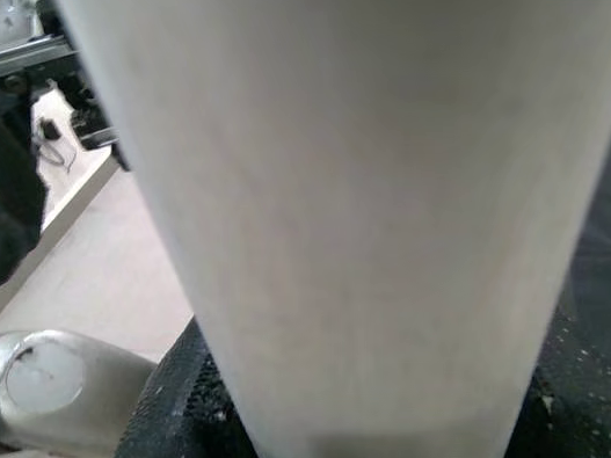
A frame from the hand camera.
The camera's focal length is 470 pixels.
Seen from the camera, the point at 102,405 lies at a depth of 36 centimeters.
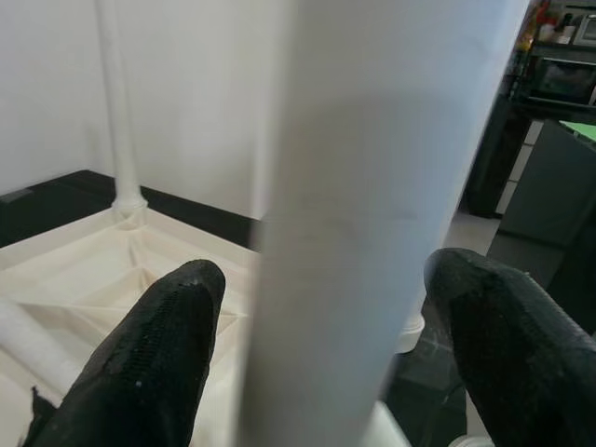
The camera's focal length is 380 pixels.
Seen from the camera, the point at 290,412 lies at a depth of 9 centimeters.
